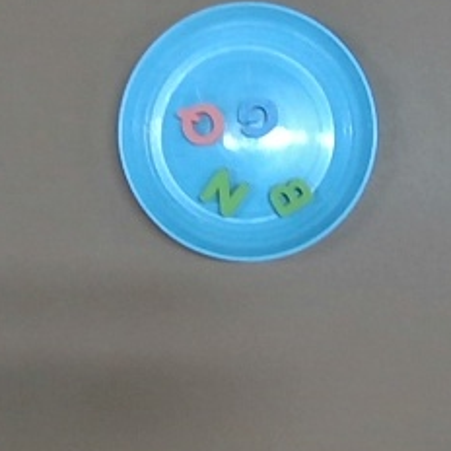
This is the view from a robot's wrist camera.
the blue plate at (331, 80) - width: 0.199 meters.
